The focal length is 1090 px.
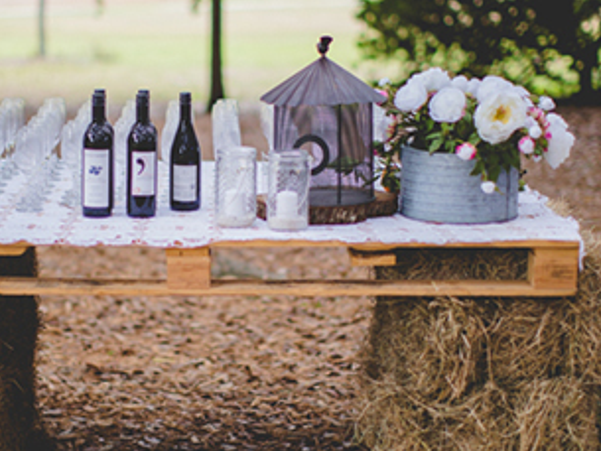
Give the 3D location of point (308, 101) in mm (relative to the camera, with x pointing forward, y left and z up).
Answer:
(3069, -21, 348)

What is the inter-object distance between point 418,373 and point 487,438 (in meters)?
0.26

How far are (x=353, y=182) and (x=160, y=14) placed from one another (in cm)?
3769

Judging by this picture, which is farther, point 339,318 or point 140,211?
point 339,318

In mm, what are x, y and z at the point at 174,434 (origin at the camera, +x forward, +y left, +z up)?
(4049, 471, -779)

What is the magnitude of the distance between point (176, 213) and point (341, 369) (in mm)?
1819

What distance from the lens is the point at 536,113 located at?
10.2ft

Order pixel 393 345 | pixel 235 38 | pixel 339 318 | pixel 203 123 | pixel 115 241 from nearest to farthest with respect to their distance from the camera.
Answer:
pixel 115 241
pixel 393 345
pixel 339 318
pixel 203 123
pixel 235 38

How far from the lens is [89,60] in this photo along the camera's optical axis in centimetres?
2369

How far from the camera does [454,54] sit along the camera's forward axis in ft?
44.6

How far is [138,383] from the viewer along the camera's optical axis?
459 cm

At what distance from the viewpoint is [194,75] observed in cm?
1993

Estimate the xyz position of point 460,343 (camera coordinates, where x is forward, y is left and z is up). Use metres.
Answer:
(3.12, -0.45, -0.33)

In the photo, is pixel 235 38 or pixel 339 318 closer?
pixel 339 318

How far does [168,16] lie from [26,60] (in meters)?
15.5

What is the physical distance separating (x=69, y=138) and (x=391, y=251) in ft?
3.59

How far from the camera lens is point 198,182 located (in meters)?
3.24

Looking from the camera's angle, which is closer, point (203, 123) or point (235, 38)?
point (203, 123)

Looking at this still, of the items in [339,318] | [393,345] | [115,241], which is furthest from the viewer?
[339,318]

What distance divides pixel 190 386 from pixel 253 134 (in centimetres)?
697

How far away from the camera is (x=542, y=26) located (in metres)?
13.2

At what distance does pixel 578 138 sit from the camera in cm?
1095

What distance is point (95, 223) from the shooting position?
3011 millimetres
